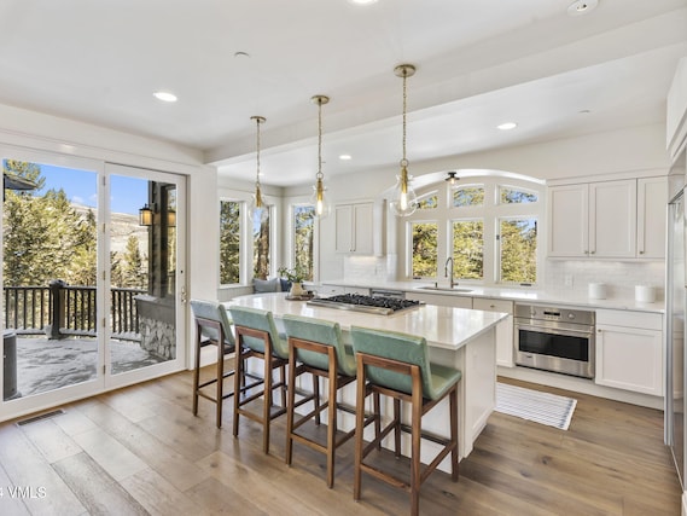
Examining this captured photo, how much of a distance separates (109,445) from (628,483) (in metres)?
3.54

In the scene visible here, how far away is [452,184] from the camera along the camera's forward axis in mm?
5184

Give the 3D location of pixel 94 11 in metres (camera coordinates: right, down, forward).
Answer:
(-1.28, -1.27, 1.89)

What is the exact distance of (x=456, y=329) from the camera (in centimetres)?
230

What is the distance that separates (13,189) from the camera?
3207 millimetres

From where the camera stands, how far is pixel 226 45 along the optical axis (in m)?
2.21

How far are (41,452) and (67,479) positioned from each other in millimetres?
511

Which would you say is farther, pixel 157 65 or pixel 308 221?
pixel 308 221

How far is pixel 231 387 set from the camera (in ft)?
12.5

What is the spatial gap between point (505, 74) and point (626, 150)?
89.6 inches

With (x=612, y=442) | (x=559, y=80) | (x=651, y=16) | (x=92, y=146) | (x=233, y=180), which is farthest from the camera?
(x=233, y=180)

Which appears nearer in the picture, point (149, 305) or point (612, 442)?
point (612, 442)

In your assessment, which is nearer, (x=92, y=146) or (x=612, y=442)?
(x=612, y=442)

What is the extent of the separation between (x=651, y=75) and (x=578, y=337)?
2.36m

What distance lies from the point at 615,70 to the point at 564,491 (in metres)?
2.65

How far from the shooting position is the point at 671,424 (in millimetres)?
2529

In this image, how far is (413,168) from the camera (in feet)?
16.7

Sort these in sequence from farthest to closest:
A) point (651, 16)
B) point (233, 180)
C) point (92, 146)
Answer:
point (233, 180) > point (92, 146) > point (651, 16)

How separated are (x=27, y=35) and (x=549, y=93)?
3479mm

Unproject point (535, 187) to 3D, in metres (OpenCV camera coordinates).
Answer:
(2.42, -0.88, 4.60)

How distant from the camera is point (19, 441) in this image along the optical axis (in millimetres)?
2790

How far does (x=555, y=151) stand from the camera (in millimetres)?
4039

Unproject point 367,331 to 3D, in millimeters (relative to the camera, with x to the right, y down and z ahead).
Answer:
(135, 411, 2042)
